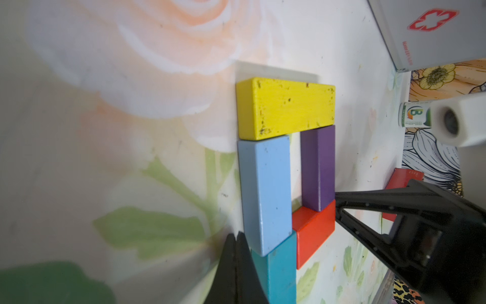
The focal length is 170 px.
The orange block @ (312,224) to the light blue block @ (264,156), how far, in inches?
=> The distance separating the orange block @ (312,224) and the light blue block @ (264,156) is roughly 3 inches.
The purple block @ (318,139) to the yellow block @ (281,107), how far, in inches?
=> The distance separating the purple block @ (318,139) and the yellow block @ (281,107) is roughly 2 inches.
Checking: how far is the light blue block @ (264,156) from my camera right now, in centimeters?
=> The camera is separated from the light blue block @ (264,156) by 9 centimeters.
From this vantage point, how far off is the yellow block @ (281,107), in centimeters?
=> From the lens, the yellow block @ (281,107) is about 10 centimeters away.
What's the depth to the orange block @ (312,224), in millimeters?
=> The z-distance from the camera to the orange block @ (312,224) is 130 millimeters.
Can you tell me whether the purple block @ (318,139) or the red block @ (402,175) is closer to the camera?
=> Of the purple block @ (318,139) and the red block @ (402,175), the camera is closer to the purple block.
